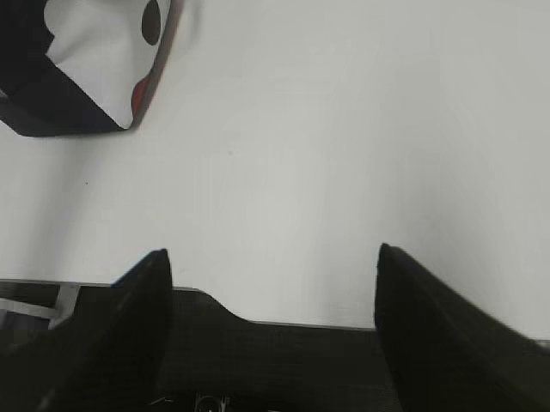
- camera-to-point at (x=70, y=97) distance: 39.9 centimetres
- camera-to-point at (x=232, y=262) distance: 38.4 centimetres
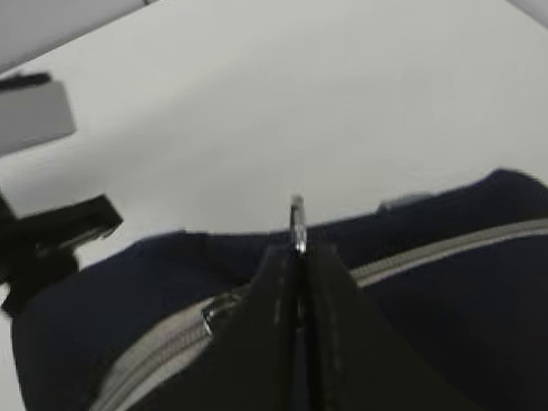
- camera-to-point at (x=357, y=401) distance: 6.6 centimetres
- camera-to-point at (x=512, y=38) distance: 51.3 centimetres
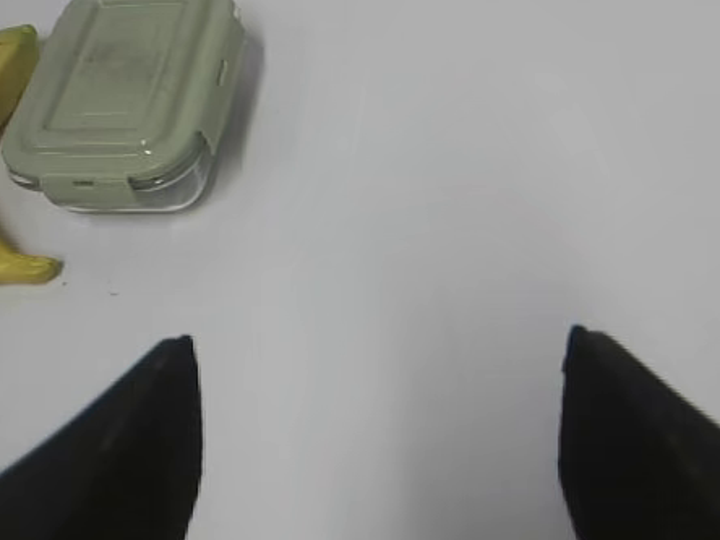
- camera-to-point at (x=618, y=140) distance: 42.1 centimetres
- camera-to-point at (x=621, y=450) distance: 9.6 centimetres
